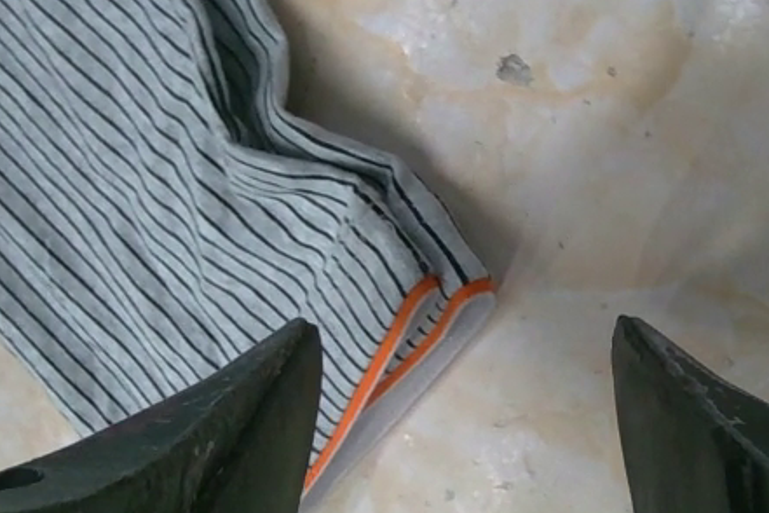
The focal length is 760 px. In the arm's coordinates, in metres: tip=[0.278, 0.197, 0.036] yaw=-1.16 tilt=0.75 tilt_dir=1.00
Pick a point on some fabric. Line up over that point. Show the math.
Fabric: at (11, 20)
Where the gripper would land: (515, 298)
Error right in the picture: about -0.167 m
Error up in the picture: about 0.059 m
Picture right, in the arm's axes = (cos(yaw), sin(yaw)) = (cos(-1.16), sin(-1.16)) = (0.399, -0.917)
Picture up, in the arm's axes = (-sin(yaw), cos(yaw)) = (0.917, 0.399)
Move = error right * picture right + error up * picture up = -0.167 * (0.399, -0.917) + 0.059 * (0.917, 0.399) = (-0.013, 0.177) m
Target = tip + move = (0.278, 0.197) + (-0.013, 0.177) = (0.265, 0.374) m
Length of the move = sqrt((-0.013)^2 + 0.177^2) = 0.177 m
Lined up before the move (within 0.02 m)? 0.177 >= 0.02, so no
